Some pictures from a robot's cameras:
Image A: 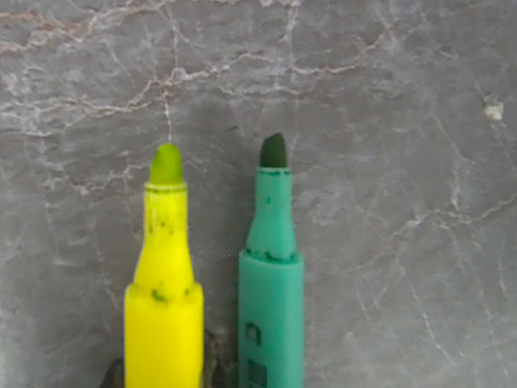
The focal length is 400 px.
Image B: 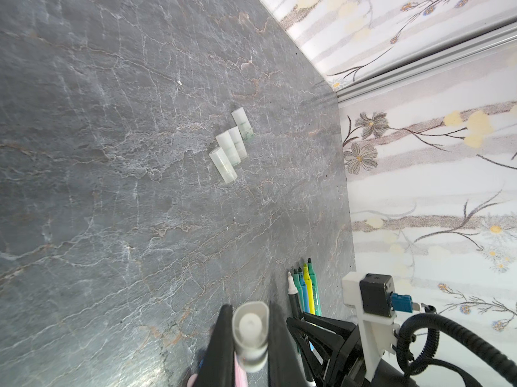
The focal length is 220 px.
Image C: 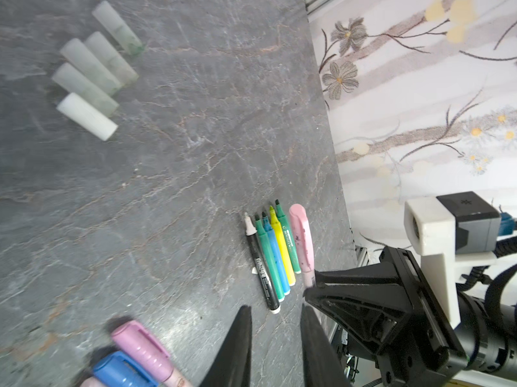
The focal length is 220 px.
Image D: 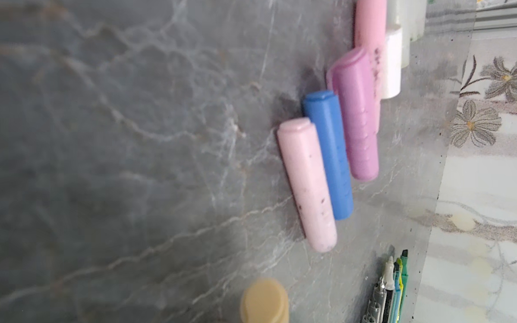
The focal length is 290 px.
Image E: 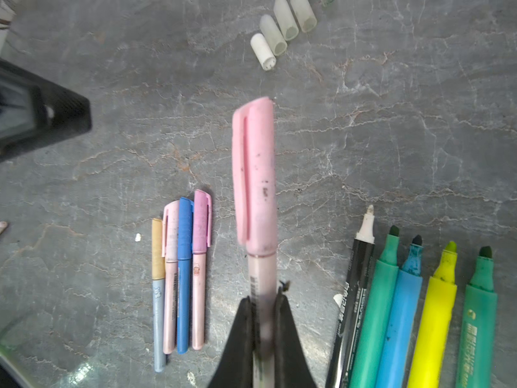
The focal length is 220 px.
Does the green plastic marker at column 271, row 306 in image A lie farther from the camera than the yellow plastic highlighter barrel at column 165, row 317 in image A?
Yes
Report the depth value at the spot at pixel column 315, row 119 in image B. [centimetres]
50.4 centimetres
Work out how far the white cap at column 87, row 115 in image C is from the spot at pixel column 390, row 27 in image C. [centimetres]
68.0 centimetres
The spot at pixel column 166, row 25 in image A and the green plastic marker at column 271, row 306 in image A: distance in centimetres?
6.4 centimetres
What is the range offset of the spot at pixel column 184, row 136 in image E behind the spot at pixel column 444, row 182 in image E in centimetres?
8.7 centimetres
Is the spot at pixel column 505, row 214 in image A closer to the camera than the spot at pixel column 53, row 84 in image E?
No
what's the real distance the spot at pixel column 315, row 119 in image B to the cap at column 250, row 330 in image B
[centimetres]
49.1 centimetres
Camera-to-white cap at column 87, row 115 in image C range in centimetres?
16.4 centimetres
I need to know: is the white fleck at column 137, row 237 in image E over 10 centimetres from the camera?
Yes
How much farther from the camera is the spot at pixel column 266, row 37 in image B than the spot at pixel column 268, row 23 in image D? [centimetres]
27.1 centimetres
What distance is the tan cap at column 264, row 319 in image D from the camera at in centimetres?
6.5 centimetres
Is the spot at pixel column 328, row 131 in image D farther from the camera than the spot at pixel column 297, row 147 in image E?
No
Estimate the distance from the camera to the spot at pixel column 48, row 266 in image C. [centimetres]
15.1 centimetres
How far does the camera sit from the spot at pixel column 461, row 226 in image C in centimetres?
12.6 centimetres
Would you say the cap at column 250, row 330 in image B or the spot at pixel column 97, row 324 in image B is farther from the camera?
The spot at pixel column 97, row 324 in image B
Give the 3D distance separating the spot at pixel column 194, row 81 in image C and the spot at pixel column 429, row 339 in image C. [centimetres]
31.6 centimetres
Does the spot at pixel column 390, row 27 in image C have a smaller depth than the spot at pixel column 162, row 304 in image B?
No
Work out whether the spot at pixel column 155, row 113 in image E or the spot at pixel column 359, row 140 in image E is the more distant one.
The spot at pixel column 155, row 113 in image E
